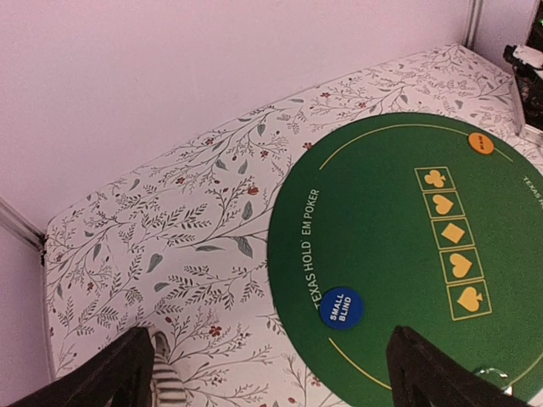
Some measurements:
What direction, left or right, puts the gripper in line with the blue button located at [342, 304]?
right
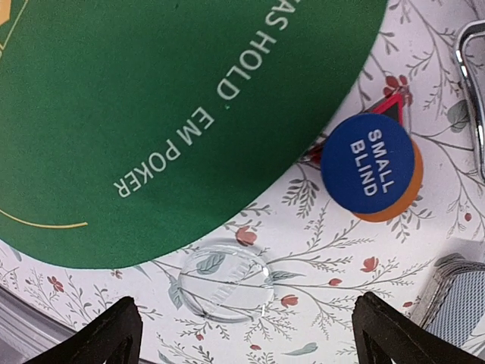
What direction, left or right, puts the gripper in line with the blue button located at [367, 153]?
right
